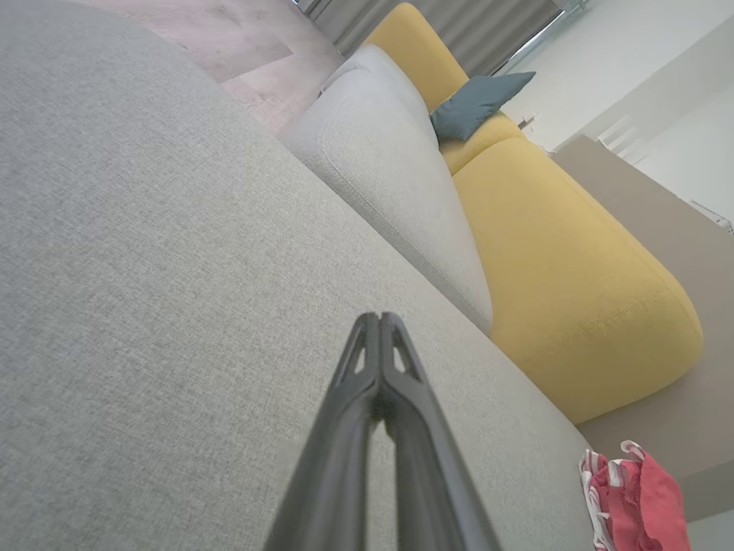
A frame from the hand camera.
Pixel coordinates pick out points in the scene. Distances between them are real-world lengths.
distance pixel [138, 509] to pixel [724, 150]: 2.089 m
extra camera distance pixel [371, 91] compared to pixel [693, 403]: 0.412 m
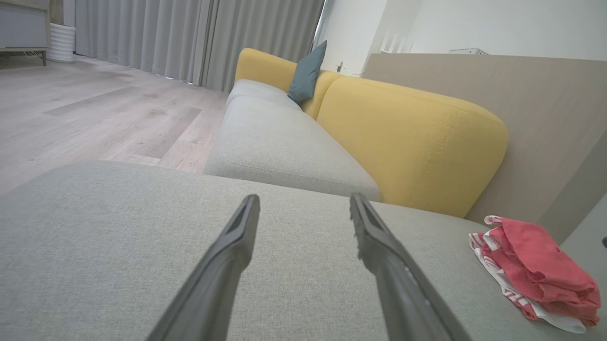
distance pixel [52, 136] to pixel [252, 67]: 2.054 m
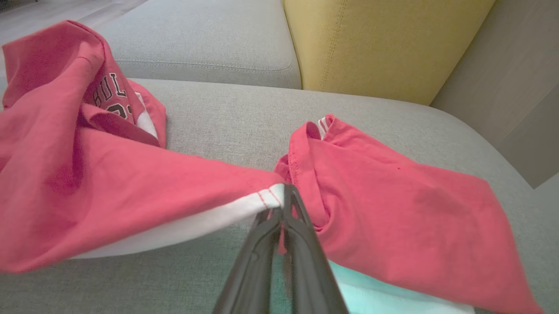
distance pixel [325, 157] to pixel [399, 230]: 0.073 m
